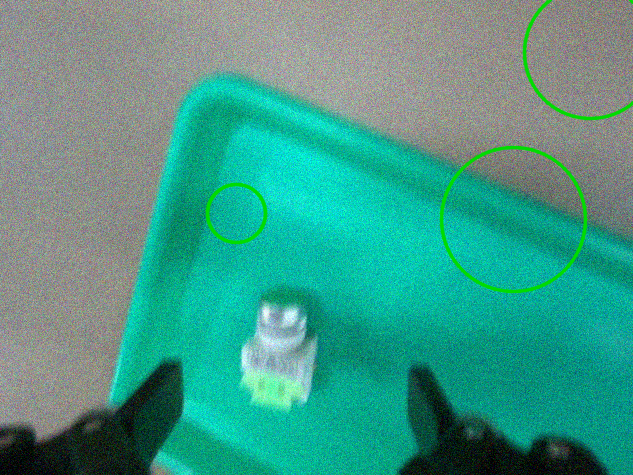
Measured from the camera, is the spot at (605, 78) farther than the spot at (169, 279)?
no

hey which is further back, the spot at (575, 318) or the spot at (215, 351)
the spot at (215, 351)

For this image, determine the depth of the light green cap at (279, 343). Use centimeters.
20.7 cm

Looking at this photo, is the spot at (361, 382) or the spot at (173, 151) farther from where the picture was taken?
the spot at (361, 382)

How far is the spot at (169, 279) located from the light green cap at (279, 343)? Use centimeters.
8.3 cm

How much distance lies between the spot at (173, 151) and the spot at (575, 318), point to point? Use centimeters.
22.0 cm

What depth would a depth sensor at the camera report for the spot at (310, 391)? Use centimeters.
22.3 cm

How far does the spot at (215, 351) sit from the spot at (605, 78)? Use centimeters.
25.6 cm

